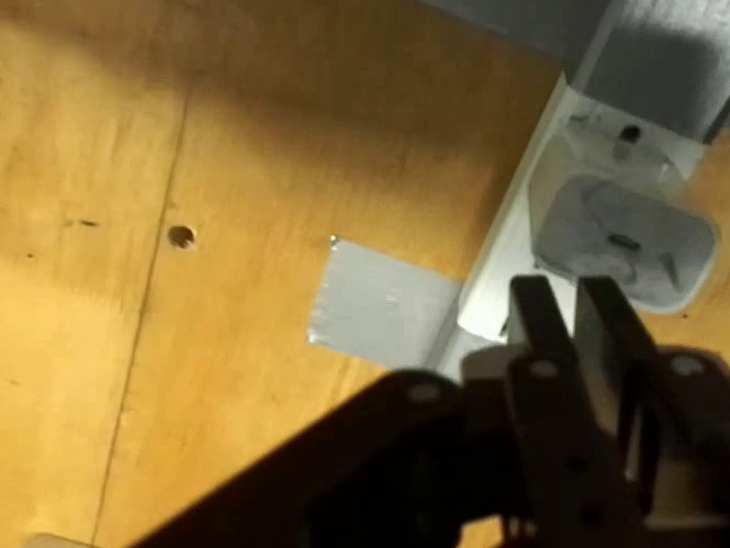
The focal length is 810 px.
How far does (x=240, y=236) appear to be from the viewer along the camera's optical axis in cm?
29.0

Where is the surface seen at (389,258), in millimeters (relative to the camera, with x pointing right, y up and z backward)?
(9, 5, -282)

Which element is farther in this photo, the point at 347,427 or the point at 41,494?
the point at 41,494

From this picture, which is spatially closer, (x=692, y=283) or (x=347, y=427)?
(x=347, y=427)

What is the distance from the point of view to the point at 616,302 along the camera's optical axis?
154 mm

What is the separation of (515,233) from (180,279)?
0.13 meters

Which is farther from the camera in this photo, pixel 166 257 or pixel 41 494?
pixel 41 494

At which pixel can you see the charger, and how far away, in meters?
(628, 244), 0.182 meters

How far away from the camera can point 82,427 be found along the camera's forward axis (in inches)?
13.95

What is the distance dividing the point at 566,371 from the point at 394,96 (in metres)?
0.15

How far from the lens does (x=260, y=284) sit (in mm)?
299

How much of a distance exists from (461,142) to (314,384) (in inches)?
4.63

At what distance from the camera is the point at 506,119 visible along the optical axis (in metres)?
0.25

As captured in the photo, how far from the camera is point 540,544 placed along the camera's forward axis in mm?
79

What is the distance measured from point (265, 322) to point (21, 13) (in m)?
0.13

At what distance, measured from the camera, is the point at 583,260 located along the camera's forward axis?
18.6 cm

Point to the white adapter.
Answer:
[494, 302]

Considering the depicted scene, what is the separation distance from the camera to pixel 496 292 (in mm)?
250

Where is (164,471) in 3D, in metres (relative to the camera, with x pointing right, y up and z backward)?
(-0.087, -0.086, -0.359)
